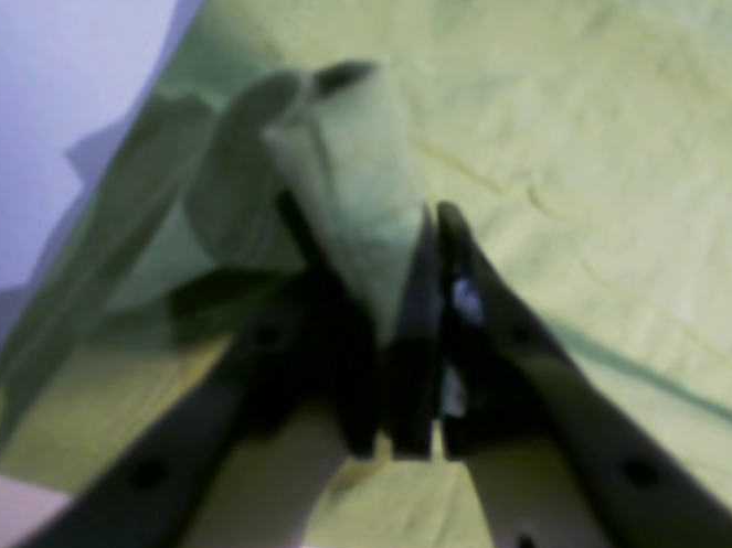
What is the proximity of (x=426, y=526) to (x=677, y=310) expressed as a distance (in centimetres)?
10.8

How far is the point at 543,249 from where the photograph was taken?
0.177 metres

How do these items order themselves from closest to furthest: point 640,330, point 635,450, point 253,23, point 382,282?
point 635,450 → point 382,282 → point 253,23 → point 640,330

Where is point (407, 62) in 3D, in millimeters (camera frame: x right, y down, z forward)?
(11, -55, 155)

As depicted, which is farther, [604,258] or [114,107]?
[604,258]

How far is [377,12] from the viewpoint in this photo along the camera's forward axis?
0.487 ft

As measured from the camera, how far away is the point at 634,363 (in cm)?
18.9

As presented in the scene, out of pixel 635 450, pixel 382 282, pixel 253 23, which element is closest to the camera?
pixel 635 450

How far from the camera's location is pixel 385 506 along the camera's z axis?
6.62 inches

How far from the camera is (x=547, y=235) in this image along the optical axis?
0.579 ft

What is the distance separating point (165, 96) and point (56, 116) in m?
0.022

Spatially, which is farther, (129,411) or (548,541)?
(129,411)

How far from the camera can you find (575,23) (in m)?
0.168

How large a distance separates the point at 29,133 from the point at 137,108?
22mm

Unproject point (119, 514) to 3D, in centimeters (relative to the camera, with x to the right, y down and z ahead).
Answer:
(-2.4, 2.4, 6.1)

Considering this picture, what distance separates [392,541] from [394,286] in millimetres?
104

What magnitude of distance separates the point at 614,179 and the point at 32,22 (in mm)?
156

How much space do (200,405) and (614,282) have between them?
0.493ft

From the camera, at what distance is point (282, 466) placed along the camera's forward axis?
0.086m

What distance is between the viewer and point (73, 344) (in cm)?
13.7

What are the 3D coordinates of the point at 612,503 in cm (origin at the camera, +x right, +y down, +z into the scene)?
(2.5, 2.3, 5.9)

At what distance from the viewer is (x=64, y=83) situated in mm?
127
